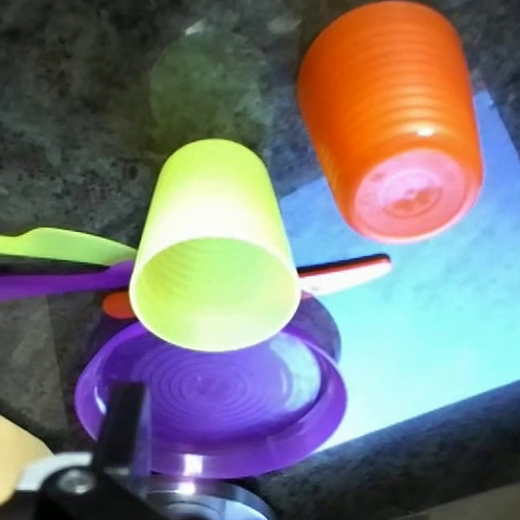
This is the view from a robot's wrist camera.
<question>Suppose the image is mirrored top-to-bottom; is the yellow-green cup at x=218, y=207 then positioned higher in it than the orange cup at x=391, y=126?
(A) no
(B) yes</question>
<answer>B</answer>
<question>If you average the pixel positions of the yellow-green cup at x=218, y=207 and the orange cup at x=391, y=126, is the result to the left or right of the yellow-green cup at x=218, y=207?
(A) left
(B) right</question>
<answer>B</answer>
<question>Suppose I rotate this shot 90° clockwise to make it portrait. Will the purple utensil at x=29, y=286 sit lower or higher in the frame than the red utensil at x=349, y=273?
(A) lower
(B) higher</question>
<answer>B</answer>
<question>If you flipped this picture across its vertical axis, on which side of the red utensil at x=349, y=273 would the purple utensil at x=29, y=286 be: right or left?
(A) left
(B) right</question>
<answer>B</answer>
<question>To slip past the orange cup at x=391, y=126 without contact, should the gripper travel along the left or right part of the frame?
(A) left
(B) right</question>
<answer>A</answer>
